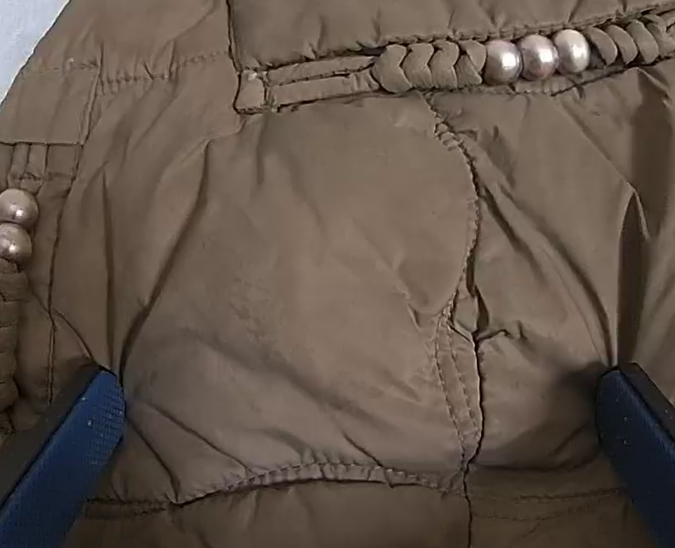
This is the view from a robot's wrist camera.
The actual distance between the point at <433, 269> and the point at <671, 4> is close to 4.2 inches.
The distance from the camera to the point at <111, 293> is 4.5 inches.
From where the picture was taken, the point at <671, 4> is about 4.9 inches away.
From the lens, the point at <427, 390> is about 3.9 inches away.
